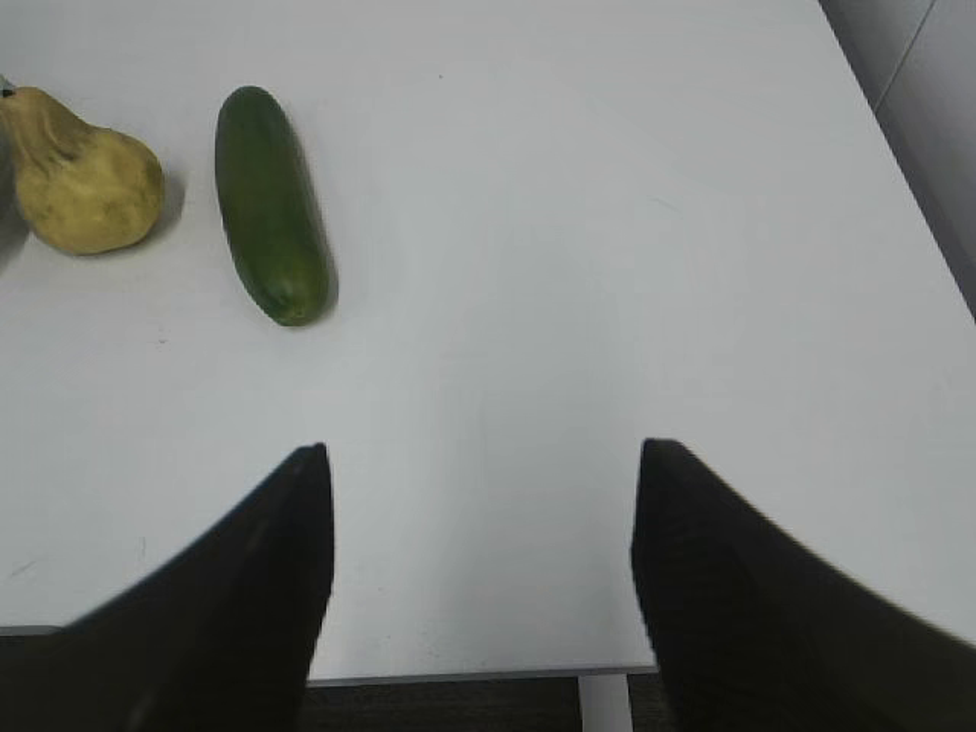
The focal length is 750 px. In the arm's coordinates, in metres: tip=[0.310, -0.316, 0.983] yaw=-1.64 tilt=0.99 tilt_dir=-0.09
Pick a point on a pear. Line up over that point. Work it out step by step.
Pear: pixel (84, 183)
Going straight down, the gripper lands at: (461, 690)
Error right in the picture ≈ -0.189 m
Error up in the picture ≈ 0.231 m
Picture right, in the arm's axes = (cos(yaw), sin(yaw)) = (cos(-1.64), sin(-1.64)) = (-0.069, -0.998)
Picture up, in the arm's axes = (-sin(yaw), cos(yaw)) = (0.998, -0.069)
Move = error right × picture right + error up × picture up = -0.189 × (-0.069, -0.998) + 0.231 × (0.998, -0.069) = (0.244, 0.173) m
Target = tip + move = (0.310, -0.316) + (0.244, 0.173) = (0.554, -0.143) m
Distance to move = √(0.244² + 0.173²) = 0.299 m
Already lined up (within 0.02 m)? 0.299 ≥ 0.02, so no
